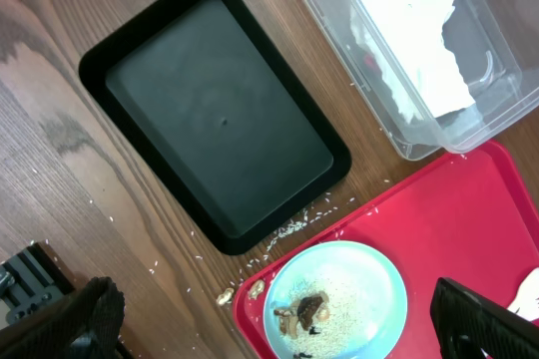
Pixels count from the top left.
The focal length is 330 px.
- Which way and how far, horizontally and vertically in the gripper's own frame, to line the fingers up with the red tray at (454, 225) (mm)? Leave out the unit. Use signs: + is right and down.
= [240, 175]
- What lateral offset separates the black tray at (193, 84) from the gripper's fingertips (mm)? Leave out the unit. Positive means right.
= -101
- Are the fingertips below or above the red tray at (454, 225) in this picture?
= below
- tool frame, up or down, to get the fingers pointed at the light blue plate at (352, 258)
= down
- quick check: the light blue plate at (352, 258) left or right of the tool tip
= right
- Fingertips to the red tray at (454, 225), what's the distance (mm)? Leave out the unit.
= 418
